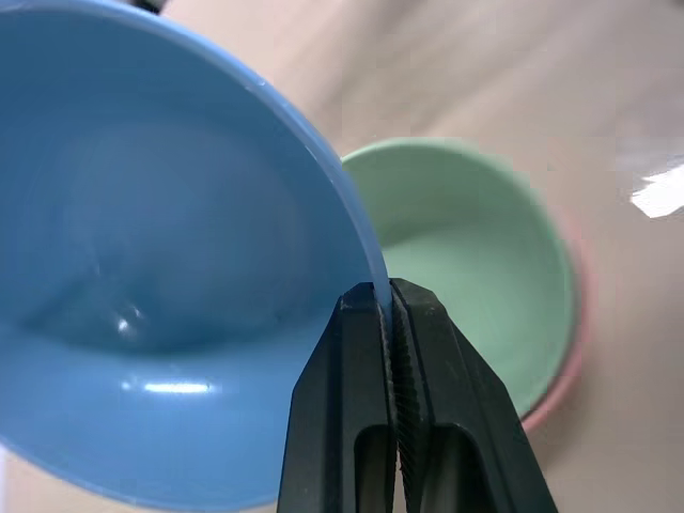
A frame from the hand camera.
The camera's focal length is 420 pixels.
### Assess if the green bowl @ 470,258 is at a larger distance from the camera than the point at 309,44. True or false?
false

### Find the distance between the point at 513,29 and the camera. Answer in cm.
approx. 25.2 cm

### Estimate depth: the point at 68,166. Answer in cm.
approx. 12.0 cm

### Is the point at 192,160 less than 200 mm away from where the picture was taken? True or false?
true

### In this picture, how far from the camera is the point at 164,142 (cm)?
approx. 11.2 cm

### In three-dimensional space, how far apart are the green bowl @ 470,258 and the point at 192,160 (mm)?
approx. 156 mm

